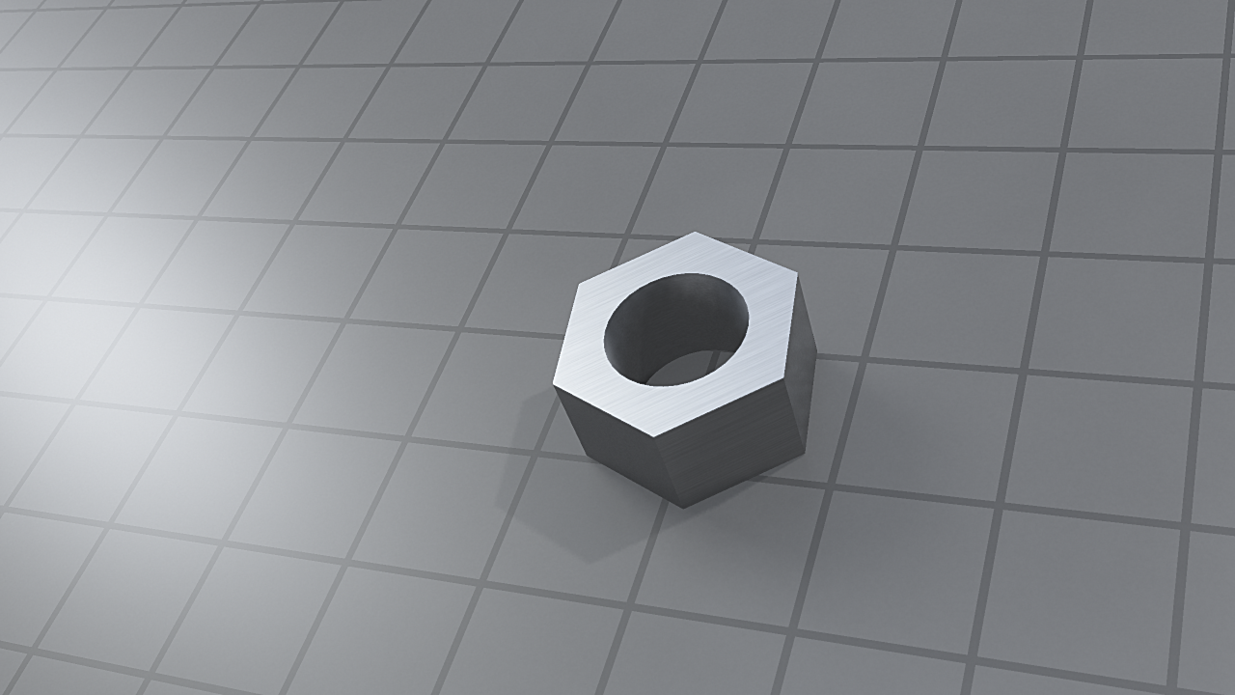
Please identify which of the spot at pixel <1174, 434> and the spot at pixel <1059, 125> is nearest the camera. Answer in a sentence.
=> Of the spot at pixel <1174, 434> and the spot at pixel <1059, 125>, nearest the camera position is the spot at pixel <1174, 434>.
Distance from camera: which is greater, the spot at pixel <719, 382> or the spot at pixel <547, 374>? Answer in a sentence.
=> Checking the spot at pixel <719, 382> against the spot at pixel <547, 374>, the farther from the camera turns out to be the spot at pixel <547, 374>.
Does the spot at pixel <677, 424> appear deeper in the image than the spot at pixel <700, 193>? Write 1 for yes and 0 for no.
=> 0
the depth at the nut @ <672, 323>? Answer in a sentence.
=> Relative to the camera, the nut @ <672, 323> sits at a depth of 247 millimetres.
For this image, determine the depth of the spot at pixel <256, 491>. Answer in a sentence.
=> From the lens, the spot at pixel <256, 491> is about 260 millimetres away.
